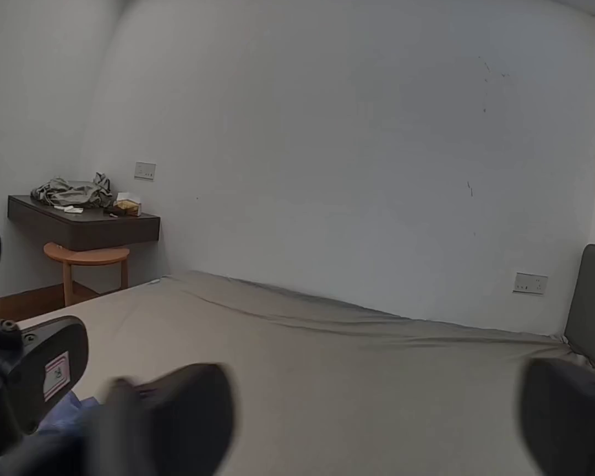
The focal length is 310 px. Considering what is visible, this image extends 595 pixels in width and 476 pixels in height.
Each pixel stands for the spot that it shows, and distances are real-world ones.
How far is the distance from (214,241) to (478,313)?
1.391m

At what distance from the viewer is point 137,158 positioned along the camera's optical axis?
5.949 feet

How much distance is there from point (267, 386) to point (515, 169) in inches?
53.52

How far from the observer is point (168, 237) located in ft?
5.822

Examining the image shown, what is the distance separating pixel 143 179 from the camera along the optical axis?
180.5 centimetres

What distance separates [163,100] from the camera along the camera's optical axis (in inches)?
67.88

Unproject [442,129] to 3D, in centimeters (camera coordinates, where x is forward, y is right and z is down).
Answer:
(127.1, 65.2, -50.5)

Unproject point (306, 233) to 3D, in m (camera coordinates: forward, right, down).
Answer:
(1.506, 0.044, -0.023)

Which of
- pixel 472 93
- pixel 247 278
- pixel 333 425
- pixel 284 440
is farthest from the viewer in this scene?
pixel 247 278

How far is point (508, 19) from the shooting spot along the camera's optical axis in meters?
1.098

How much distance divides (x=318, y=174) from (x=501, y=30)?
4.039 ft

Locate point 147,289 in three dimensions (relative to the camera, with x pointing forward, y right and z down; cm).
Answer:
(130.2, -67.3, 22.6)

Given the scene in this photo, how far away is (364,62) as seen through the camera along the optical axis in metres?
1.350

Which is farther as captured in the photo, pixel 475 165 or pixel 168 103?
pixel 168 103

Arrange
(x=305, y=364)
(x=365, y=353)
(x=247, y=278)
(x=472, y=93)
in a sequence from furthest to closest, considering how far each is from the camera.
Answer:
1. (x=247, y=278)
2. (x=472, y=93)
3. (x=365, y=353)
4. (x=305, y=364)

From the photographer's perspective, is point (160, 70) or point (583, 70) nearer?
point (583, 70)

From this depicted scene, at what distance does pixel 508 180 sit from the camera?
47.03 inches

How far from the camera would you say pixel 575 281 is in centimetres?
111.4

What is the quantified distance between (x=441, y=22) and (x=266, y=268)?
154.8 centimetres

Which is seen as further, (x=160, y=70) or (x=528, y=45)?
(x=160, y=70)

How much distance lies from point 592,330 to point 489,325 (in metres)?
0.510

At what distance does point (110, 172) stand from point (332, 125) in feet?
4.987

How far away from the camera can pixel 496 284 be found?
4.102 ft
